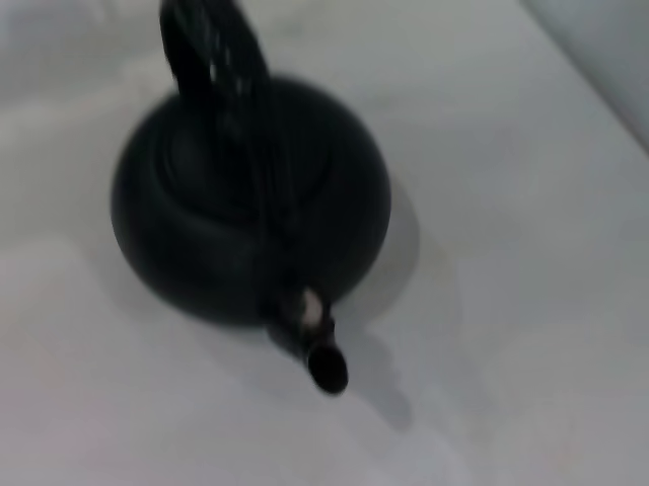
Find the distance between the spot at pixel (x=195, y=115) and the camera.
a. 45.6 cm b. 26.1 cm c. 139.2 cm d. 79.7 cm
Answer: b
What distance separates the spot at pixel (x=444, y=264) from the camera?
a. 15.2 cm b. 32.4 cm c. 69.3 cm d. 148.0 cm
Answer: b
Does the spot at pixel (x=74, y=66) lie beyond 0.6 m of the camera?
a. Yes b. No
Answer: b
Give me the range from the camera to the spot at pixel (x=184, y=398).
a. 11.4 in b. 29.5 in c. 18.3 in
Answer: a
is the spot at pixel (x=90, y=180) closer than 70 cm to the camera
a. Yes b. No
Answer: a
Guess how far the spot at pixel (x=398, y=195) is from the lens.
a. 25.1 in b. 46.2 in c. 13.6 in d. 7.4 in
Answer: c
